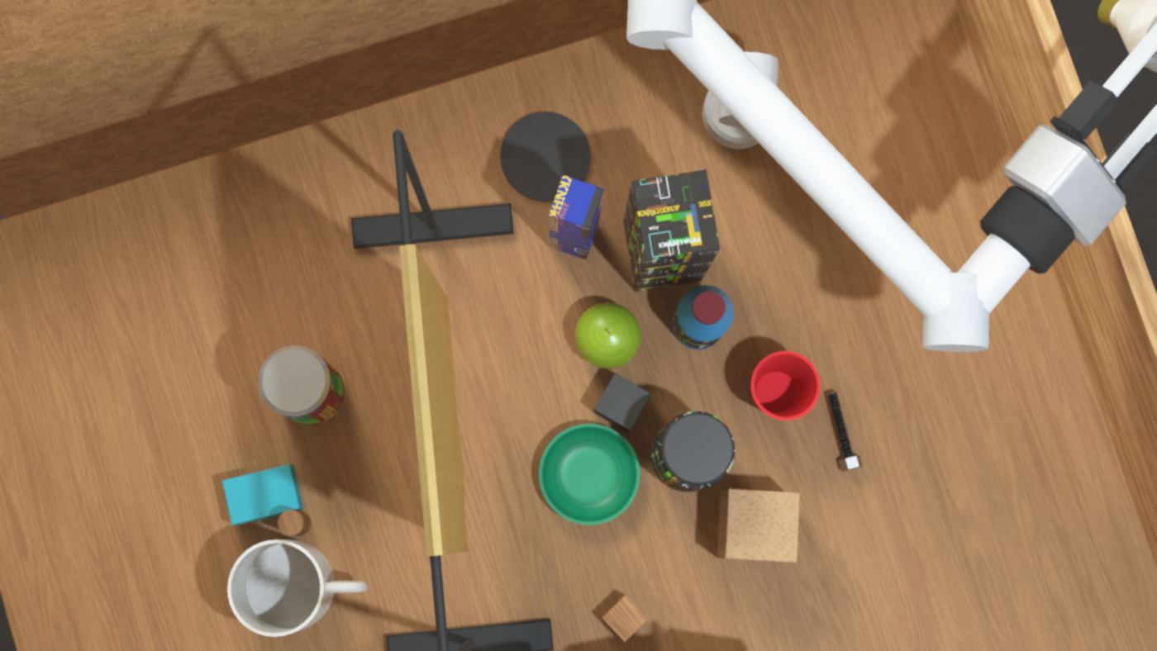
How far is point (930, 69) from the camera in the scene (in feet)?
5.89

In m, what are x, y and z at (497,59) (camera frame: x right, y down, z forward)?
(-0.104, -0.340, 2.254)

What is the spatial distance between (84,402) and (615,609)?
22.06 inches

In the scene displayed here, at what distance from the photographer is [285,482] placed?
170.5 cm

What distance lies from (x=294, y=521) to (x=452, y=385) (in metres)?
0.21

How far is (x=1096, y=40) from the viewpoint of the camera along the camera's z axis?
101.13 inches

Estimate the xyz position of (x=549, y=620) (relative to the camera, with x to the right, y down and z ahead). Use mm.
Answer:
(-28, 286, 1712)

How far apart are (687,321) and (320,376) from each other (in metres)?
0.35

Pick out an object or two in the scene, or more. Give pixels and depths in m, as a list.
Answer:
- cup [785, 385]: 1.749 m
- cylinder [294, 523]: 1.675 m

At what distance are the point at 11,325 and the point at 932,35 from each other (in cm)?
97.0

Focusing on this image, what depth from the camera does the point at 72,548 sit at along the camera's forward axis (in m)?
1.72

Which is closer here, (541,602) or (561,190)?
(561,190)

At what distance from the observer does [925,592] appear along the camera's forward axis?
5.679 feet

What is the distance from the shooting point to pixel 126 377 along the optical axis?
1.75 metres

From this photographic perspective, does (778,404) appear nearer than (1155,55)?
No

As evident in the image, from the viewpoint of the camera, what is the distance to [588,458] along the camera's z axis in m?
1.74

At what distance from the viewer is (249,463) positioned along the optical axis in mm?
1736

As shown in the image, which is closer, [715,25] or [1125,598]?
[715,25]
